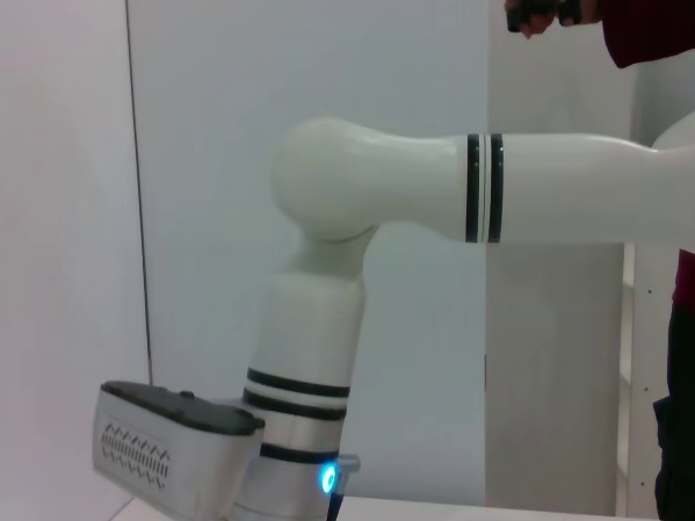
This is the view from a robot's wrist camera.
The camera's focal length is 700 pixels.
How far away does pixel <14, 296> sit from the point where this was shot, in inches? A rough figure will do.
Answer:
The camera is 23 inches from pixel <14, 296>.
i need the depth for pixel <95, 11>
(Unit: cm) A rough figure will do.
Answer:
70 centimeters or so.
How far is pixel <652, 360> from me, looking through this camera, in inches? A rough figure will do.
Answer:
Close to 65 inches.
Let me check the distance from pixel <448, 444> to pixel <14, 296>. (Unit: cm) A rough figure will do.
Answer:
I'd say 48 centimeters.
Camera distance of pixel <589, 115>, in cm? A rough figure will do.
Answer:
About 179 centimeters.
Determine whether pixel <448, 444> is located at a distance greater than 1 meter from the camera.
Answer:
no
